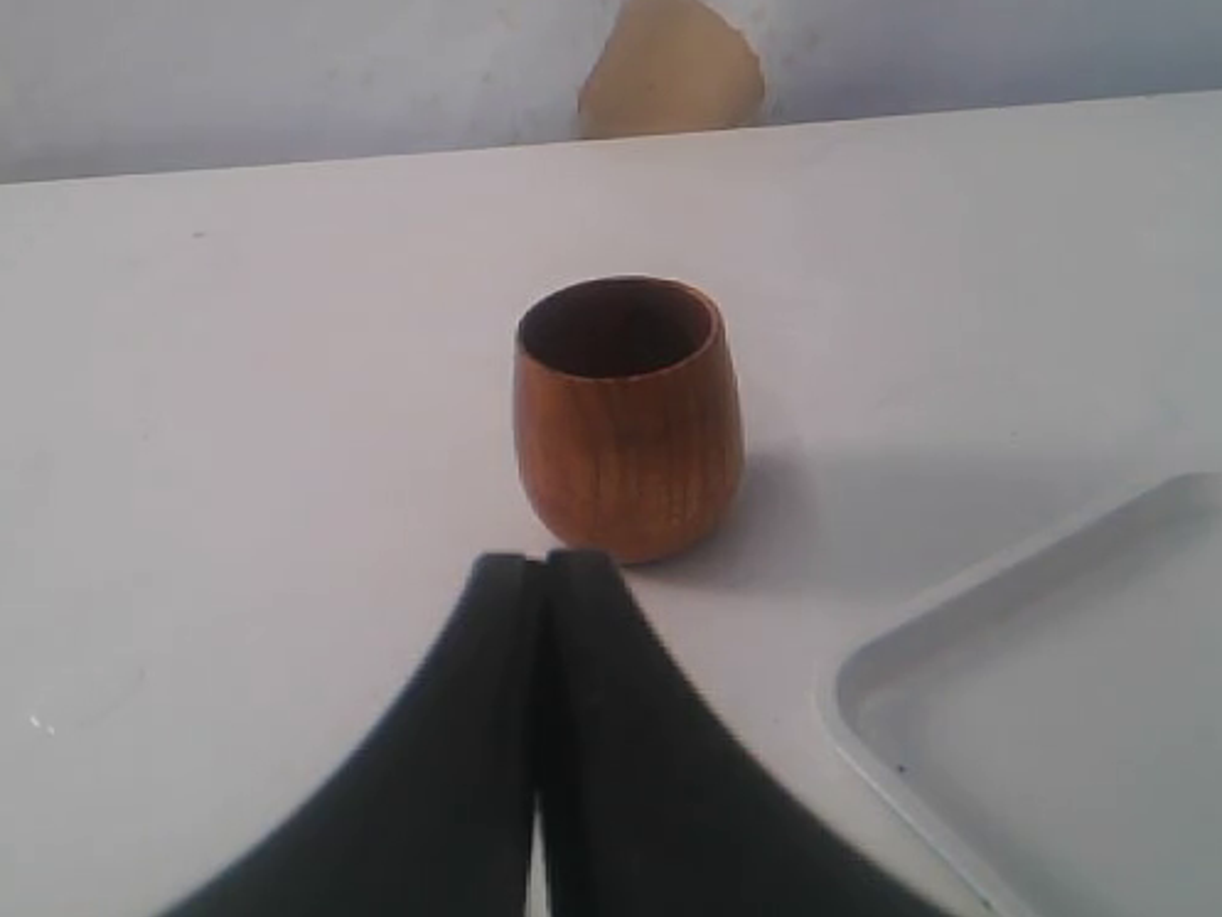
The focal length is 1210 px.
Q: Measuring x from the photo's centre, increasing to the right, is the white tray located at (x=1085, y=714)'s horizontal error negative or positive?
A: Positive.
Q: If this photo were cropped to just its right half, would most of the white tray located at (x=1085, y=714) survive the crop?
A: Yes.
